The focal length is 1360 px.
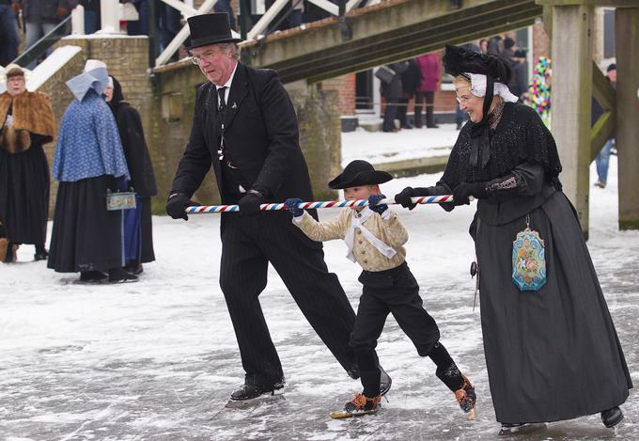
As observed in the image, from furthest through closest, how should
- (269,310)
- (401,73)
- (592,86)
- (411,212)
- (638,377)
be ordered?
(401,73), (411,212), (592,86), (269,310), (638,377)

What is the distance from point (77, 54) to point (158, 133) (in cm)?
158

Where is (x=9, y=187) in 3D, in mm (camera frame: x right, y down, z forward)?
(-2931, -311, 12859)

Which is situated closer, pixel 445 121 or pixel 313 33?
pixel 313 33

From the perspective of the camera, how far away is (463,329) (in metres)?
8.77

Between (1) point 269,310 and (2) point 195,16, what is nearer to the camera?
(2) point 195,16

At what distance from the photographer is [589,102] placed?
12734 mm

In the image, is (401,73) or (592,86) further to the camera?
(401,73)

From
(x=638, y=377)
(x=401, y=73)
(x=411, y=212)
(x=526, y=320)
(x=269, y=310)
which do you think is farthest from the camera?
(x=401, y=73)

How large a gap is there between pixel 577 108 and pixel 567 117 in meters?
0.12

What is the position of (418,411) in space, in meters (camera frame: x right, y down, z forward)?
(0.48, 0.92, 6.58)

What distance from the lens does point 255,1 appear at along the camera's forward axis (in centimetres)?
1650

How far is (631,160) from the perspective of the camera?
1378cm

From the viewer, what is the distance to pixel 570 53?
12609 mm

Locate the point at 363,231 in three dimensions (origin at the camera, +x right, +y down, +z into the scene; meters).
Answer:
(0.20, 0.05, 6.37)

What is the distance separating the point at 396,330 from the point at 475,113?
10.1ft

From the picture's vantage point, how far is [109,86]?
11.7 m

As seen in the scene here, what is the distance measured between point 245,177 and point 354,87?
20.9m

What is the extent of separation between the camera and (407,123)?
28.5 metres

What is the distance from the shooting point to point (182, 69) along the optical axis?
16594 millimetres

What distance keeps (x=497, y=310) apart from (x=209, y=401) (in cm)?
182

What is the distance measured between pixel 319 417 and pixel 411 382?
859 mm

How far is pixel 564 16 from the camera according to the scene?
12.6m
